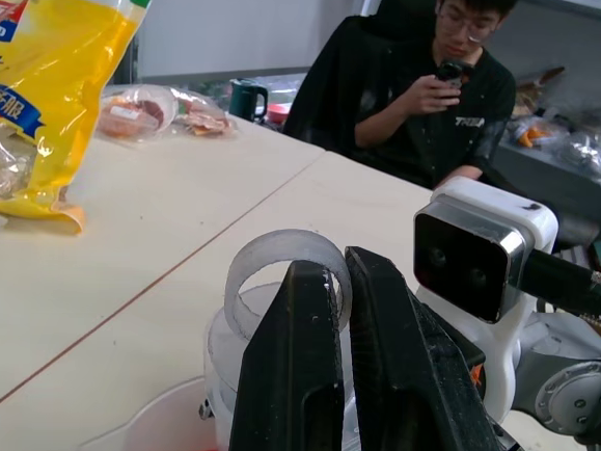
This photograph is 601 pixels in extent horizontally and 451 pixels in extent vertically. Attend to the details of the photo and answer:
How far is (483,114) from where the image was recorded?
1.10 m

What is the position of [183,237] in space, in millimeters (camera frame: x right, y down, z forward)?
(-121, 12, 422)

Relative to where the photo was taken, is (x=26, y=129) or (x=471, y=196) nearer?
(x=471, y=196)

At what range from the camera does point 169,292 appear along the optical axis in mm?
351

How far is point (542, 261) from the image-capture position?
5.44 inches

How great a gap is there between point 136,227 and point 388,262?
0.38 meters

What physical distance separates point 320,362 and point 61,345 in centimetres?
28.5

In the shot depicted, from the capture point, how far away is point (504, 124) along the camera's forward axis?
1.13 meters

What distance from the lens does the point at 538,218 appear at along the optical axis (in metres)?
0.14

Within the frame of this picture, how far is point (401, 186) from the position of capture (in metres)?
0.70

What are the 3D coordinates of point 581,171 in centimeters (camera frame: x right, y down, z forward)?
(93.6, -17.8, 136.1)

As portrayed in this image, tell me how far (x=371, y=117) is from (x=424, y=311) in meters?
1.14

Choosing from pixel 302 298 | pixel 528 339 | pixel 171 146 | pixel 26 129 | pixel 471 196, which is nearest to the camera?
pixel 302 298

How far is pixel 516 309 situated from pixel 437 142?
3.413ft

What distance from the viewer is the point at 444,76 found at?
94.4 cm

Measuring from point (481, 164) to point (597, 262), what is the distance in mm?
695

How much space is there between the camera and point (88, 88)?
15.31 inches

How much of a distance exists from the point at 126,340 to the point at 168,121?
0.41 m

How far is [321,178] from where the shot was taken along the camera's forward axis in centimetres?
64.9

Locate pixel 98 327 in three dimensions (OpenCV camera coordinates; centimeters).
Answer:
(-15.1, 7.6, 30.1)

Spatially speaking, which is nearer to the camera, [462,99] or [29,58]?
[29,58]

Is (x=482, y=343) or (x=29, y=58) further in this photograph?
(x=29, y=58)

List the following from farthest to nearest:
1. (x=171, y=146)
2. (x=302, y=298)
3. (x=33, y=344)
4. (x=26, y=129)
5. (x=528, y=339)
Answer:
1. (x=171, y=146)
2. (x=26, y=129)
3. (x=33, y=344)
4. (x=528, y=339)
5. (x=302, y=298)
